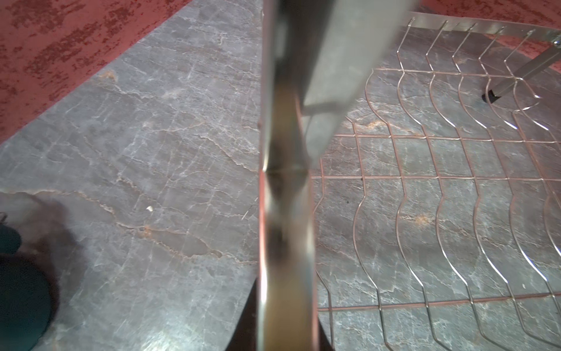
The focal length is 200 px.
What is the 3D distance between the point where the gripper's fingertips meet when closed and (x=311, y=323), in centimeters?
4.4

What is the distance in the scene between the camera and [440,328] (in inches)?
6.84

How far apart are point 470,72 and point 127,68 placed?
1.521ft

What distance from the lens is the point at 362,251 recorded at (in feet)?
0.62

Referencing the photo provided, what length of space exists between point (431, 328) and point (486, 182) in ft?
0.55

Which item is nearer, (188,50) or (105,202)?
(105,202)

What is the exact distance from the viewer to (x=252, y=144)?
21.6 cm

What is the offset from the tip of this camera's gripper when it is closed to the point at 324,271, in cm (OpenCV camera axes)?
(4.2, 3.2, 8.6)

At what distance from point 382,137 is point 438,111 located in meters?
0.09

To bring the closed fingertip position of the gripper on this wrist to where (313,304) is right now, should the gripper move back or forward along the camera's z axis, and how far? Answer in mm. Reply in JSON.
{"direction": "back", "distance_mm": 40}

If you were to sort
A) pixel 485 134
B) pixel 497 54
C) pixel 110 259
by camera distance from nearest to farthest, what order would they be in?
pixel 110 259
pixel 485 134
pixel 497 54

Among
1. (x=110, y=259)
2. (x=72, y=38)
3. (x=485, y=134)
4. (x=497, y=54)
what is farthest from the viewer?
(x=497, y=54)

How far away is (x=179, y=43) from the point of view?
253 millimetres

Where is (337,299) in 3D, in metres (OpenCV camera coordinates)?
(0.052, 0.102, 0.174)

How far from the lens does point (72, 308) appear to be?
0.15 m

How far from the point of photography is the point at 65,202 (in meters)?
0.18

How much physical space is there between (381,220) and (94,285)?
0.854ft

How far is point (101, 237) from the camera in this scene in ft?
0.56

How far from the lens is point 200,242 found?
0.18 metres

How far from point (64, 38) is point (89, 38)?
0.02 meters

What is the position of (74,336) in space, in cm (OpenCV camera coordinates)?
(-15.3, 11.3, 14.7)

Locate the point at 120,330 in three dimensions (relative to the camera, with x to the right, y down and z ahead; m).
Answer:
(-0.121, 0.112, 0.151)

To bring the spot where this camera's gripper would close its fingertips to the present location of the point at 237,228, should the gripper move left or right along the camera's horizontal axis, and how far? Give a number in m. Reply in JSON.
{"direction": "left", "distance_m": 0.037}

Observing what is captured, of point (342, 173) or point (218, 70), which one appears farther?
point (218, 70)

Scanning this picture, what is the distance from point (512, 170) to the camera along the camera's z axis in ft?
0.78

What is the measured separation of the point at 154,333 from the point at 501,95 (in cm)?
48.1
